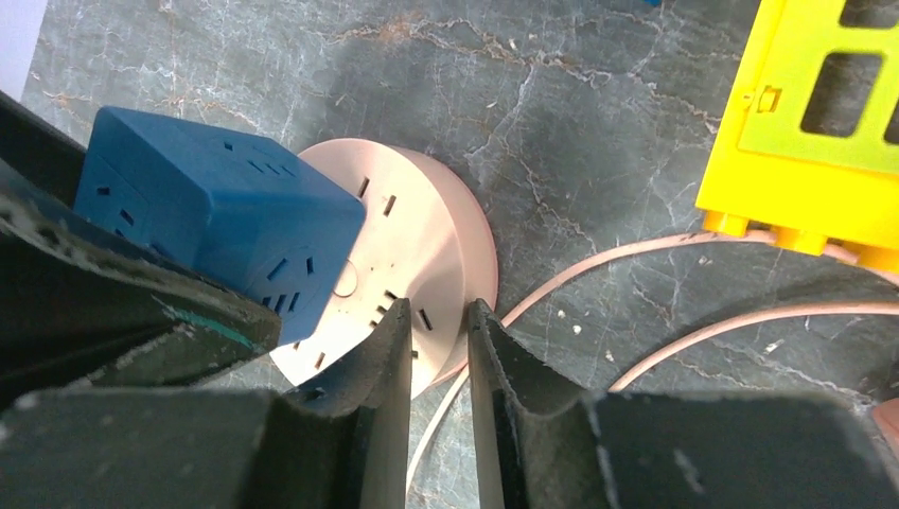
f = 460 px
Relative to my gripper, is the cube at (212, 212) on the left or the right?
left

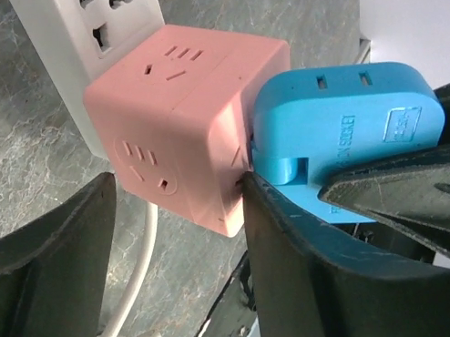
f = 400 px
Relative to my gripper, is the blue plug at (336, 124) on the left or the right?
right

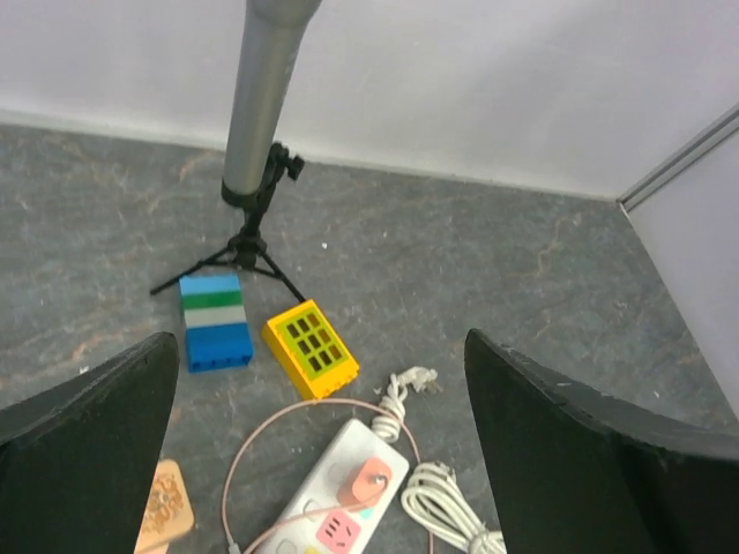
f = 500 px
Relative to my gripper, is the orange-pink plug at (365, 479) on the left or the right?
right

